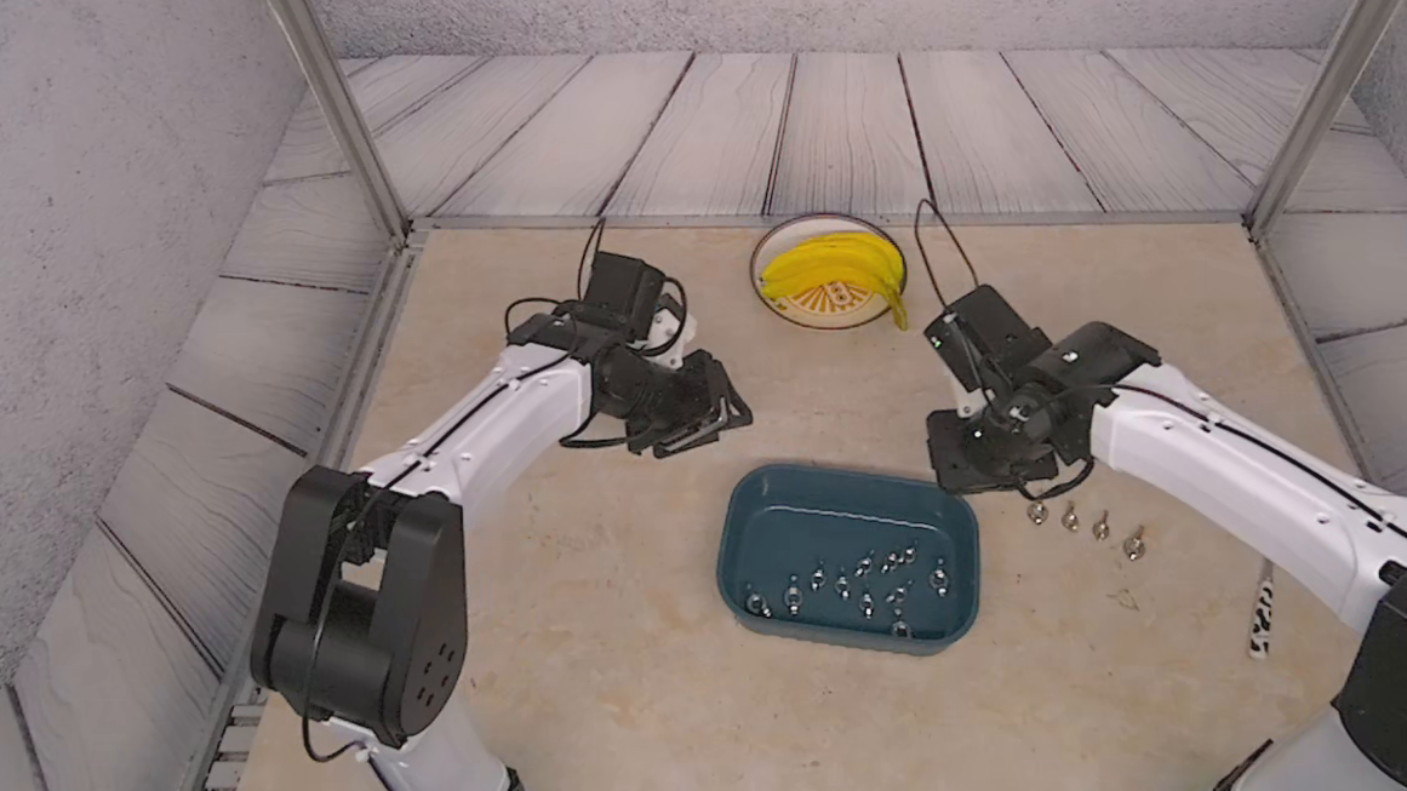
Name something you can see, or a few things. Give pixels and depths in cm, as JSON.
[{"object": "round patterned plate", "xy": [821, 307], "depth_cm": 113.4}, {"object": "yellow banana bunch", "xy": [867, 261], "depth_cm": 111.8}]
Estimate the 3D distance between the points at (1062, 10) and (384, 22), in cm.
77.2
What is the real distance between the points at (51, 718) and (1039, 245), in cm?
110.0
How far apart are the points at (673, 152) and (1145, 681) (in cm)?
80.0
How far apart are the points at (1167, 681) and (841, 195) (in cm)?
68.9
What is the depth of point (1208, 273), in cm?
118.6
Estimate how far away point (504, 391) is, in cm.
59.3
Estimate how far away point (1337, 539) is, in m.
0.467
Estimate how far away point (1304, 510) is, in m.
0.484
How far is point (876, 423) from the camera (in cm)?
103.4
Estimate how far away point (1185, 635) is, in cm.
88.0
